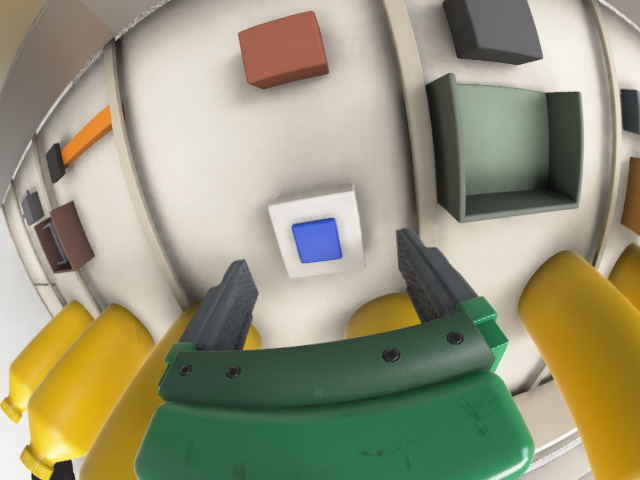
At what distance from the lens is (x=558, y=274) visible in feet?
0.516

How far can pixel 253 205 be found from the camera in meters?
0.192

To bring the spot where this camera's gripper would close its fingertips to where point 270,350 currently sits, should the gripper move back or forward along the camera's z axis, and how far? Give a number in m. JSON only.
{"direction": "back", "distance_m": 0.088}

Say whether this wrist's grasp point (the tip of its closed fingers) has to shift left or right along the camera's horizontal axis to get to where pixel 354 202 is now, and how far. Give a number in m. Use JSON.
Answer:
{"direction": "right", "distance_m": 0.020}

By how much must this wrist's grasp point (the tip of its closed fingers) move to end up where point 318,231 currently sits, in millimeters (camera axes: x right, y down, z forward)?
(-3, -21, 7)

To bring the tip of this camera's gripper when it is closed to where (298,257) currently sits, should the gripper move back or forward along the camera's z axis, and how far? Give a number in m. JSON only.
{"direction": "forward", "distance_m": 0.024}

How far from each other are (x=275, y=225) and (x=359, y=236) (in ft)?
0.191

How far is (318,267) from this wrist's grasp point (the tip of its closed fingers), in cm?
2.7

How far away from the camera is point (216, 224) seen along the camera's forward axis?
8.02 inches

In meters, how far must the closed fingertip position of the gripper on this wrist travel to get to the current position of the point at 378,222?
0.063

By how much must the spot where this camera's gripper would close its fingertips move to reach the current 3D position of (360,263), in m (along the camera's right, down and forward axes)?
(0.027, 0.002, 0.021)

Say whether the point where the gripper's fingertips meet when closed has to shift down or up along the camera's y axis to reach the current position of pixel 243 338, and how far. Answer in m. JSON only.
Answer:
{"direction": "down", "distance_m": 0.037}

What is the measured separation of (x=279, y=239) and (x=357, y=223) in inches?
2.20

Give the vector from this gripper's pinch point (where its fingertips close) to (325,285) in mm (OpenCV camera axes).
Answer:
(3, 26, 66)

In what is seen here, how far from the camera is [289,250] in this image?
0.175 meters

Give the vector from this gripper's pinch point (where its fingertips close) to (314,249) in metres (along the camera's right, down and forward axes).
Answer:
(-0.006, -0.009, 0.013)

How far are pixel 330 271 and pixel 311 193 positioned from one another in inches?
2.30

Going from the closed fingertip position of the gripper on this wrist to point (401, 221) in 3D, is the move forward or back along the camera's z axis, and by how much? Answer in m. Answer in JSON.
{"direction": "forward", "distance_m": 0.031}

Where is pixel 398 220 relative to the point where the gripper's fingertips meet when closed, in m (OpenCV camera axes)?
(0.060, -0.030, 0.031)

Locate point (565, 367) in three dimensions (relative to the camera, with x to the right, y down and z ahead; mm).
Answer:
(211, 109, 111)
